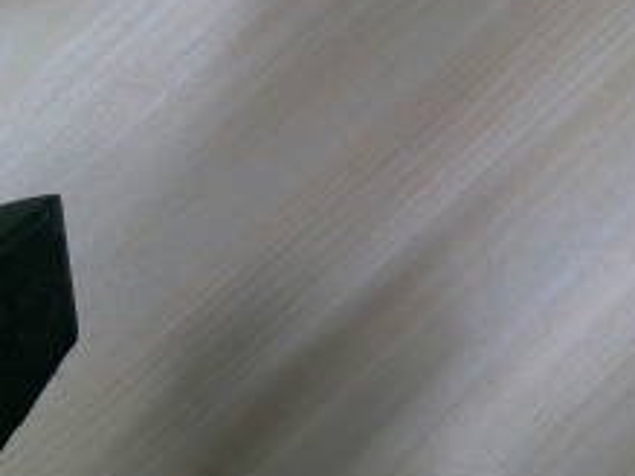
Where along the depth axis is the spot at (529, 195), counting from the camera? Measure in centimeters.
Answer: About 14.7 cm from the camera.
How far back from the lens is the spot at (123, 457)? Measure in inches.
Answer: Looks like 5.2 in.
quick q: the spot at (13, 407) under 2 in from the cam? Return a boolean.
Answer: False
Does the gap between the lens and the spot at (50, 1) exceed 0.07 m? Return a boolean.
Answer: True
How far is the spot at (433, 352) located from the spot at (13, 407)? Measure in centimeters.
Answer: Straight line: 8.8 cm.
